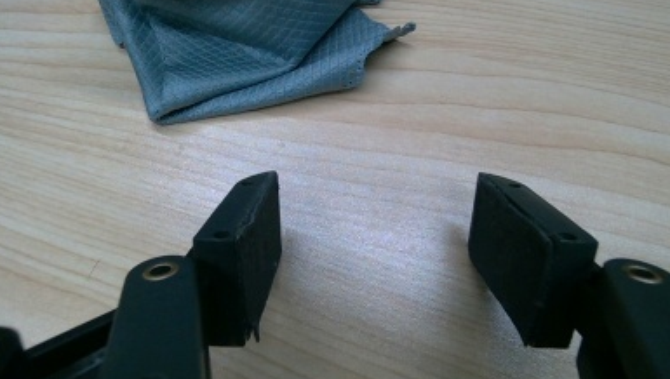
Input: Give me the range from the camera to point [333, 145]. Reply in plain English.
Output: 12.5 centimeters from the camera.
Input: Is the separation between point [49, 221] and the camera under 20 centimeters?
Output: yes
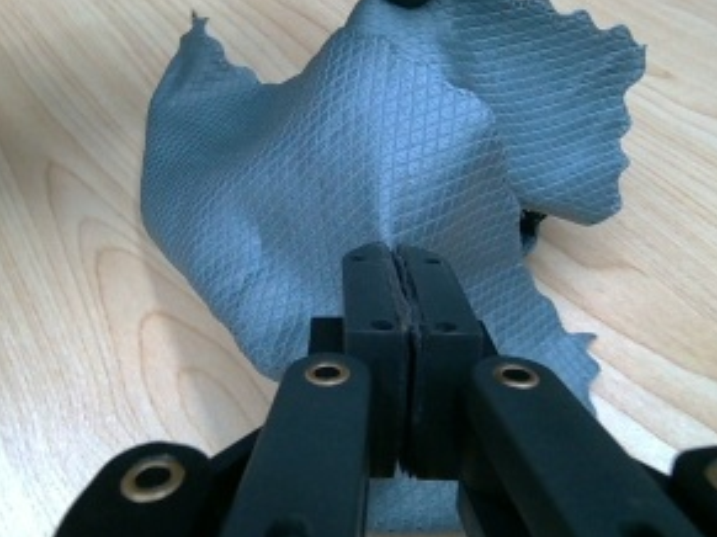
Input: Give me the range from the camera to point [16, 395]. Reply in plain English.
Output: 14.0 centimeters from the camera.
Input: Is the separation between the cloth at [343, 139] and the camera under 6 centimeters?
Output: no
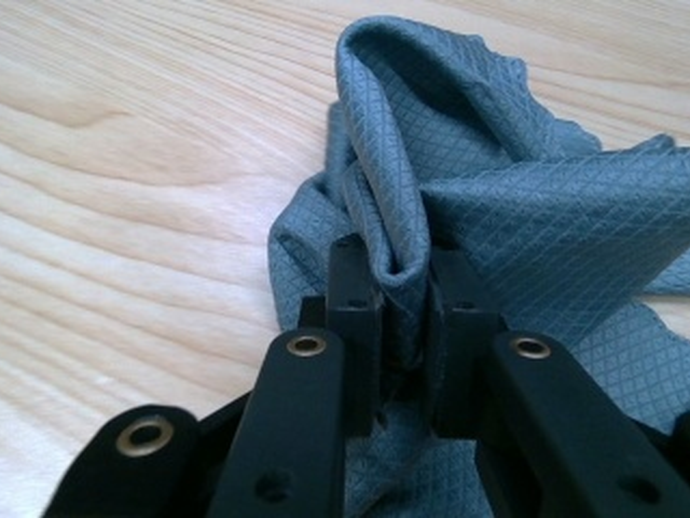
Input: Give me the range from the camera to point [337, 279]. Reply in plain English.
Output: 8.4 centimeters from the camera.
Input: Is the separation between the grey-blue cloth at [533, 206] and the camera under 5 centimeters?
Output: no
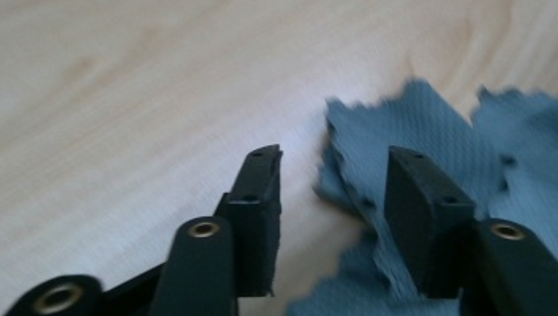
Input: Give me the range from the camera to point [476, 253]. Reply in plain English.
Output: 6.3 centimeters from the camera.
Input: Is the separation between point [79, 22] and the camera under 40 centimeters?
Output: yes
